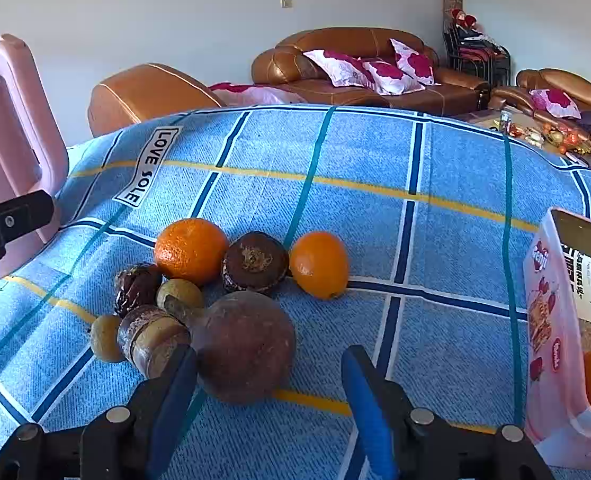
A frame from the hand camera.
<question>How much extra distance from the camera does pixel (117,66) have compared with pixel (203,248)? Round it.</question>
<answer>~149 centimetres</answer>
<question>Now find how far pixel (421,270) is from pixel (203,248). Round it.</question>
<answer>~14 centimetres</answer>
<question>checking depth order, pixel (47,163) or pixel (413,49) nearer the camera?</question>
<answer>Pixel (47,163)</answer>
